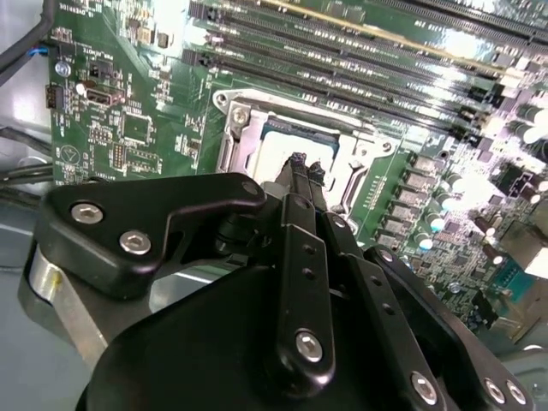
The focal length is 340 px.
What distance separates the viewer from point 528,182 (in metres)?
0.186

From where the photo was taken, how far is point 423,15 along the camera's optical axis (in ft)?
0.500

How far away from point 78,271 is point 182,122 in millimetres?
136

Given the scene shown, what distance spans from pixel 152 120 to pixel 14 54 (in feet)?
0.217

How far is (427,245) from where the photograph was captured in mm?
204

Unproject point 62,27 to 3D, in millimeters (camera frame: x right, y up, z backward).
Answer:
(-109, 91, -174)

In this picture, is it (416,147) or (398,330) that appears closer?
(398,330)

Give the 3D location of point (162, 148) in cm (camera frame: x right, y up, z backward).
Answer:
(-6.5, 3.2, -20.0)

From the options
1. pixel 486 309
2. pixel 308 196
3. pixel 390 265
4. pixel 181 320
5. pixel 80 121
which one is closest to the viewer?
pixel 181 320

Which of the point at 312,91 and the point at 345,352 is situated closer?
the point at 345,352

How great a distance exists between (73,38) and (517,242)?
270mm

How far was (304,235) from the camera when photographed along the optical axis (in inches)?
3.81

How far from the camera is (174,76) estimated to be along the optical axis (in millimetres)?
180

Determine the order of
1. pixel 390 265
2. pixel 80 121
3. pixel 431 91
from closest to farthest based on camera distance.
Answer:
pixel 390 265
pixel 431 91
pixel 80 121

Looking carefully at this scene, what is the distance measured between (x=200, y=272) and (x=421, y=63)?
0.183 m

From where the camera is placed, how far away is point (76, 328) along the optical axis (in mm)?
69

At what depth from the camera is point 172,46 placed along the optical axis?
17.3 cm

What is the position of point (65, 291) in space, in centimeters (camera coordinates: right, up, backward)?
(-4.3, -1.8, -7.0)

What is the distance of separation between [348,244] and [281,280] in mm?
43

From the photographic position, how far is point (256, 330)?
7.0 centimetres

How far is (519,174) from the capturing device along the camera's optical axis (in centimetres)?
18.0

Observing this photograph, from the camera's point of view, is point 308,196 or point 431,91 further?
point 431,91

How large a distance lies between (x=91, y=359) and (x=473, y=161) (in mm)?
198
